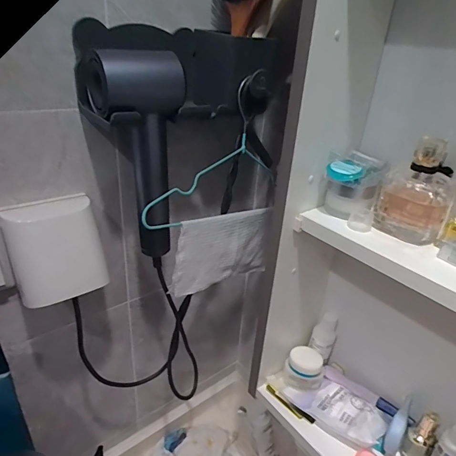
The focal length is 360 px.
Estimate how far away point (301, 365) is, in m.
0.52
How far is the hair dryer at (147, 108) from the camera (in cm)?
40.4
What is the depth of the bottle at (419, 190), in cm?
37.7
